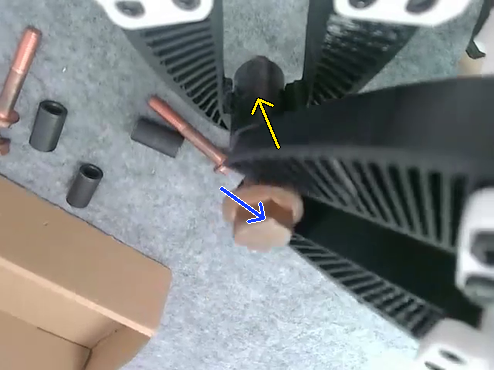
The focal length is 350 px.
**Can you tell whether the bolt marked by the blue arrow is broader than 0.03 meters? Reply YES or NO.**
NO

